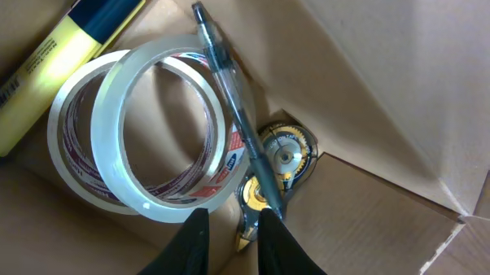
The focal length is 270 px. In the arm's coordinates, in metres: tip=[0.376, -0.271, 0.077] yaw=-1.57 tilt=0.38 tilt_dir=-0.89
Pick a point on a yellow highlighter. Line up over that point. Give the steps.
Yellow highlighter: at (105, 9)
Where the gripper would land: (192, 153)
Gap right in the picture ≈ -0.043 m
Gap up in the picture ≈ 0.082 m
Picture right, in the arm's axes = (cos(yaw), sin(yaw)) = (cos(-1.57), sin(-1.57)) = (0.001, -1.000)
Picture up, in the arm's axes = (-sin(yaw), cos(yaw)) = (1.000, 0.001)
Move = gap right × picture right + gap up × picture up = -0.043 × (0.001, -1.000) + 0.082 × (1.000, 0.001) = (0.082, 0.043) m
Target = tip + move = (0.376, -0.271) + (0.082, 0.043) = (0.458, -0.228) m
Length of the move = √(0.082² + 0.043²) = 0.093 m
Lined up to begin with (within 0.02 m)? 0.093 ≥ 0.02, so no
